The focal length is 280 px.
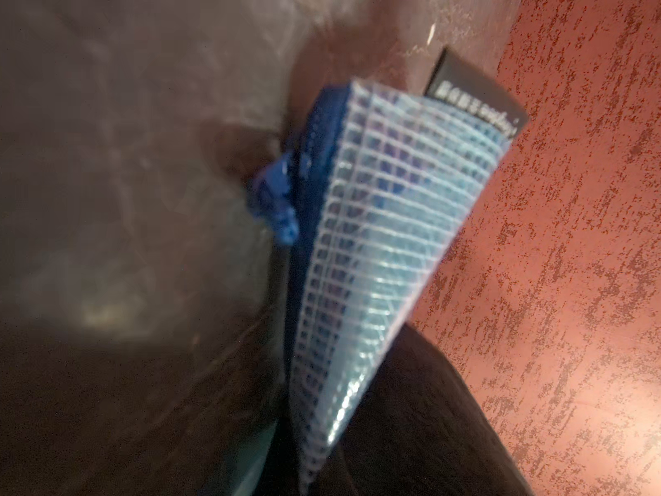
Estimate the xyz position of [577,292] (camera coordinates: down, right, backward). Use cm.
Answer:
(7.1, 42.5, -52.7)

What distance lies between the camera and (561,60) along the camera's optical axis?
48.5 cm

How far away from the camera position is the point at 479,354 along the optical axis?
0.611 metres

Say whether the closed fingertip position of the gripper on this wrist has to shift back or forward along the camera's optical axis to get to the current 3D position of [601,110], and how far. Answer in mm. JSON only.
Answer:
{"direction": "forward", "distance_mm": 382}

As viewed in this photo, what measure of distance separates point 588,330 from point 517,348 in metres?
0.109

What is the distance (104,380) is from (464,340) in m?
0.681

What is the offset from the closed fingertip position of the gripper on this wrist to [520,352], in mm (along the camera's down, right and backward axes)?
(140, 374, -483)

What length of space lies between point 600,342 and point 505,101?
0.661m

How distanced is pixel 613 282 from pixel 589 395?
199 mm

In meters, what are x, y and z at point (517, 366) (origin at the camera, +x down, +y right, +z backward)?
(0.216, 0.363, -0.585)

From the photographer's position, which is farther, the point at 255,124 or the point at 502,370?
the point at 502,370

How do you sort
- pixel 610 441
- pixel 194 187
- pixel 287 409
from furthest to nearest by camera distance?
1. pixel 610 441
2. pixel 287 409
3. pixel 194 187

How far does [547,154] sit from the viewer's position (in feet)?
1.681

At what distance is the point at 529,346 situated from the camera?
0.571 m

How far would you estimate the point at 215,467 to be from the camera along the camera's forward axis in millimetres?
63

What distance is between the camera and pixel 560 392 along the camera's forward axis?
1.846 feet

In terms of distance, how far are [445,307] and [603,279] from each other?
248 mm

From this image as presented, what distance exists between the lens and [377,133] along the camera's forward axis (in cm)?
4.5

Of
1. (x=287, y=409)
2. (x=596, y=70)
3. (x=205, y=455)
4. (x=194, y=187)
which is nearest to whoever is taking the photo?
(x=194, y=187)

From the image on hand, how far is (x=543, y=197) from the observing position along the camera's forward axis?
524 mm

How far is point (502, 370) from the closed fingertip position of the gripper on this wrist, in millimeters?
640

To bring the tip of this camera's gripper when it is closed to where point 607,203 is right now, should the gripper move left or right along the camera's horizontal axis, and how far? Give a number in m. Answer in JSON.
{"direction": "right", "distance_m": 0.452}

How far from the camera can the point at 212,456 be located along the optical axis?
0.060 meters

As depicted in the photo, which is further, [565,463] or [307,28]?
[565,463]

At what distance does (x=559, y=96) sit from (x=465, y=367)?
498 millimetres

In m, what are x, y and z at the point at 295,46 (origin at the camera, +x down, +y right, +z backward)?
(-0.030, -0.006, -0.044)
